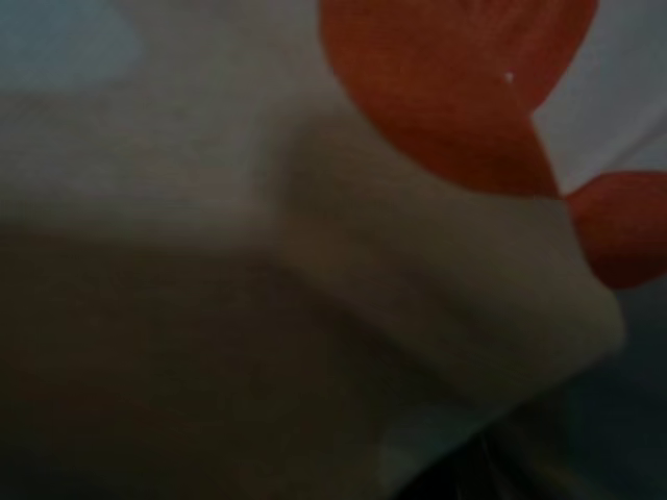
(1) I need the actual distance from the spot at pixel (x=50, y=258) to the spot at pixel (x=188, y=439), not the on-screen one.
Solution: 3.4 cm.
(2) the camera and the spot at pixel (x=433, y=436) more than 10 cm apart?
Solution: No.
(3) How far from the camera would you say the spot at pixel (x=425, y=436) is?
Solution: 6.4 cm.
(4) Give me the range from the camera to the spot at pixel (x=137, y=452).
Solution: 6.4 cm.
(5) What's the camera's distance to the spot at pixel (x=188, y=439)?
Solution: 6.7 cm.
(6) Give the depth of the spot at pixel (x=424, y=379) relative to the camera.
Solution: 6.7 cm.
